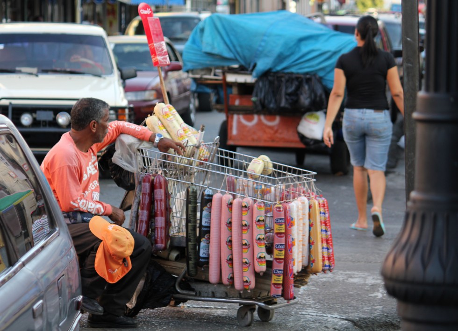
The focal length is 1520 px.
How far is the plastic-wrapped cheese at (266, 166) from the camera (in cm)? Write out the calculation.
Edge pixels: (263, 154), (268, 175)
Real size ≈ 13.7 cm
Size in pixels = √((268 − 263)² + (175 − 154)²) = 22 px
Distance from the camera = focal length × real size / size in pixels = 1520 × 13.7 / 22 = 946.5 cm
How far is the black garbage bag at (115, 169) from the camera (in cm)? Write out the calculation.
Edge pixels: (106, 147), (133, 190)
Real size ≈ 32.8 cm
Size in pixels = √((133 − 106)² + (190 − 147)²) = 51 px
Distance from the camera = focal length × real size / size in pixels = 1520 × 32.8 / 51 = 977.6 cm
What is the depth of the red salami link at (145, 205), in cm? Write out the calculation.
Edge pixels: (148, 173), (141, 234)
Real size ≈ 37.6 cm
Size in pixels = √((148 − 141)² + (234 − 173)²) = 61 px
Distance from the camera = focal length × real size / size in pixels = 1520 × 37.6 / 61 = 936.9 cm
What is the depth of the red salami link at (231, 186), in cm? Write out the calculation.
Edge pixels: (234, 177), (233, 197)
Real size ≈ 11.9 cm
Size in pixels = √((234 − 233)² + (197 − 177)²) = 20 px
Distance from the camera = focal length × real size / size in pixels = 1520 × 11.9 / 20 = 904.4 cm
